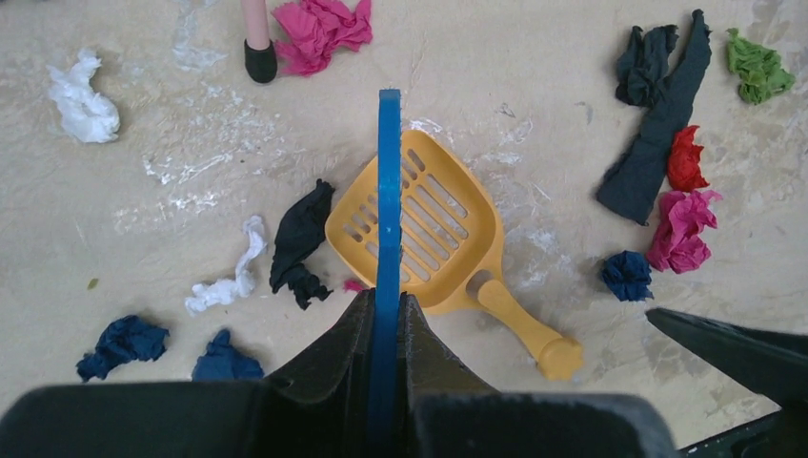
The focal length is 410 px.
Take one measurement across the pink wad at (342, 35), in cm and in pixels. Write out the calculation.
Actual size ≈ 5.8 cm
Edge pixels: (288, 39), (372, 34)
Apparent size = √((372 - 288)² + (39 - 34)²) = 84 px
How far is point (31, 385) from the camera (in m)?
0.265
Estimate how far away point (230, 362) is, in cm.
27.3
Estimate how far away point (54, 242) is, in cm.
25.8
